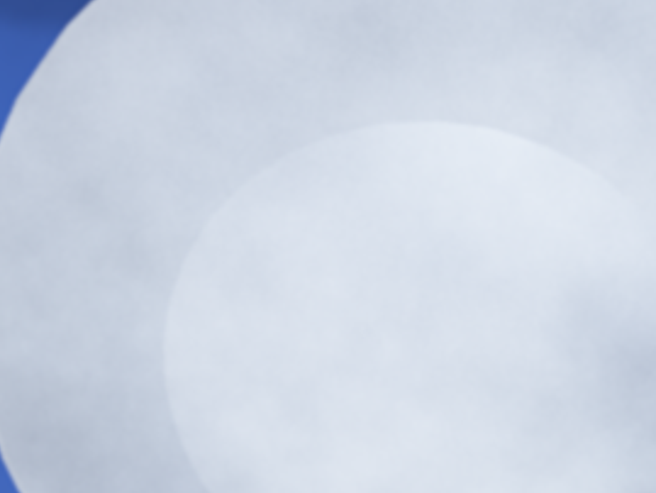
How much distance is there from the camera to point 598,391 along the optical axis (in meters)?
0.168

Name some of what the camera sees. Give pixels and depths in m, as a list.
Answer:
- plate [452, 306]: 0.171 m

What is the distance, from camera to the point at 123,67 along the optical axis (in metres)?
0.161

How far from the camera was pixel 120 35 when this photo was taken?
0.157 meters

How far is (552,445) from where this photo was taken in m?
0.176

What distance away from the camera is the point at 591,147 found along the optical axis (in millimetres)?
151

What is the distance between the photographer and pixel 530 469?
17.9cm

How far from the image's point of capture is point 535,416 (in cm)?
17.4

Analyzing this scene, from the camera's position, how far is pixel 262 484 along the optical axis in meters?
0.201

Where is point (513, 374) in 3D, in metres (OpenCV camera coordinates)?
(0.044, 0.030, 0.173)

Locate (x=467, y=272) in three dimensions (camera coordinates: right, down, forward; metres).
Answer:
(0.031, 0.006, 0.168)
